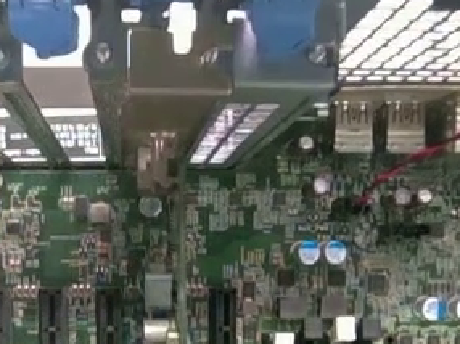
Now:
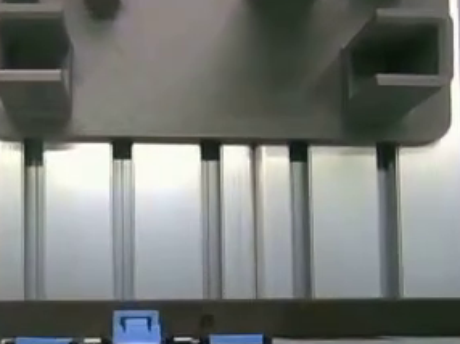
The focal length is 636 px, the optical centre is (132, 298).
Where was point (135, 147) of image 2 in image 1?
out of view
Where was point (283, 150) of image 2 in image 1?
out of view
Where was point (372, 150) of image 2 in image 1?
out of view
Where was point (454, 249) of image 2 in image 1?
out of view
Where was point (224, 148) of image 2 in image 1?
out of view
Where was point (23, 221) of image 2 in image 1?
out of view
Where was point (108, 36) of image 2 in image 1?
out of view
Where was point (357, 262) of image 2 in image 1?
hidden
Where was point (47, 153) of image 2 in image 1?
out of view
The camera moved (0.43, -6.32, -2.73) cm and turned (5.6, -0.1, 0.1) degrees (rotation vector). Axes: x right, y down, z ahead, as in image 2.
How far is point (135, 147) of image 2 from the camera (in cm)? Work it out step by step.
Match in image 1: out of view, so can't triangulate
Depth by eye ~ 28.3 cm
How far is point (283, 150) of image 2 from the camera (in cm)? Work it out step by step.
Match in image 1: out of view, so can't triangulate
Depth by eye ~ 28.5 cm
